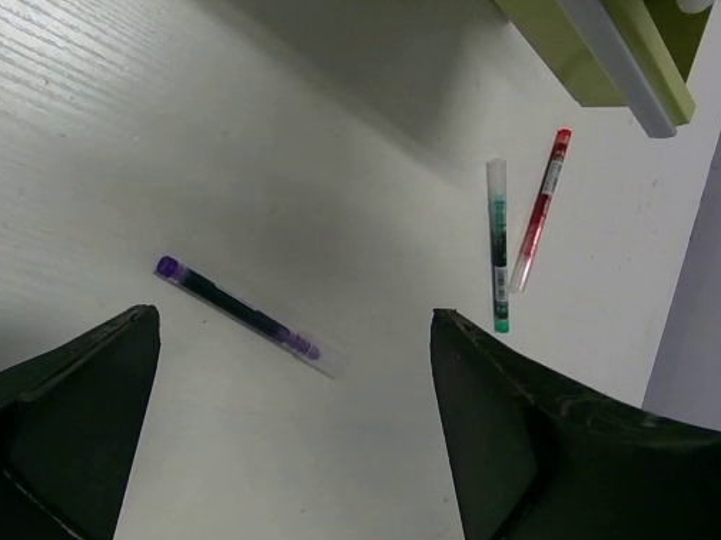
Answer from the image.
Can you see a red-and-white pen? Return a boolean. True
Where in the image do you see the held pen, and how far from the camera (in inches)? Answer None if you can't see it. None
Give an estimate of the distance between the spot at (95,515) and the spot at (404,40). In inches, please. 12.0 in
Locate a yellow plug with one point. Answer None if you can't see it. None
